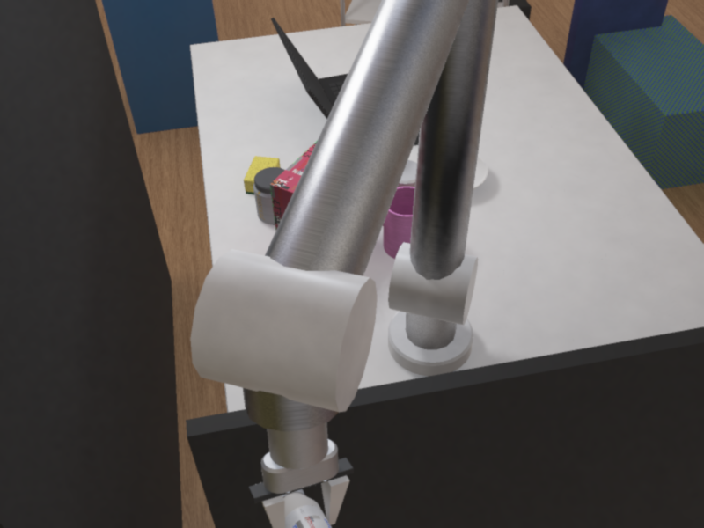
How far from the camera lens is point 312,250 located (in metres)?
0.61

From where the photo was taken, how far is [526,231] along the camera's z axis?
1519 millimetres

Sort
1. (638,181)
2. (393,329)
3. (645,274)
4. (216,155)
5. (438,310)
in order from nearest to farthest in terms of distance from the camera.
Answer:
(438,310)
(393,329)
(645,274)
(638,181)
(216,155)

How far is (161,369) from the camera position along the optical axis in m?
2.10

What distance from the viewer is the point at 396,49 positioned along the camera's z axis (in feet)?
2.35

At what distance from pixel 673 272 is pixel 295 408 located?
104.3cm

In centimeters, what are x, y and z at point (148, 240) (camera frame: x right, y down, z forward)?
(-59.2, -6.8, 224.8)

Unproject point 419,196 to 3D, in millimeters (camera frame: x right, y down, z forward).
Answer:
(96, -96, 1109)

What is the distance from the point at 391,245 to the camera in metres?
1.46

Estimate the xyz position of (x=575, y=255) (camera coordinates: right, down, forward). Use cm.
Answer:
(42.3, -1.6, 146.7)

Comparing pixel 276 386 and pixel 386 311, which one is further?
pixel 386 311

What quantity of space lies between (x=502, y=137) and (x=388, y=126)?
112.3 cm

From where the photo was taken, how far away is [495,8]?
0.96 m

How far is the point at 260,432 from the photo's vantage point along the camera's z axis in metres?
0.77

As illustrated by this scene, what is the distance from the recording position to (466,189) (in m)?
1.09

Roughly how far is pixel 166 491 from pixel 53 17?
109.8 cm

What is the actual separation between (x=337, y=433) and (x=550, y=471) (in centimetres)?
30.6

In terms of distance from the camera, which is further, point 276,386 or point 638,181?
point 638,181

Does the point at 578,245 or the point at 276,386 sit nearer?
the point at 276,386

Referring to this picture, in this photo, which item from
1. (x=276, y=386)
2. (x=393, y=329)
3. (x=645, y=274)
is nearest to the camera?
(x=276, y=386)

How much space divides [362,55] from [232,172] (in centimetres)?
98.9

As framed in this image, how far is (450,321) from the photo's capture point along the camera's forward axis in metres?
1.20

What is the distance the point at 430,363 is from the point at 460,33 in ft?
1.75
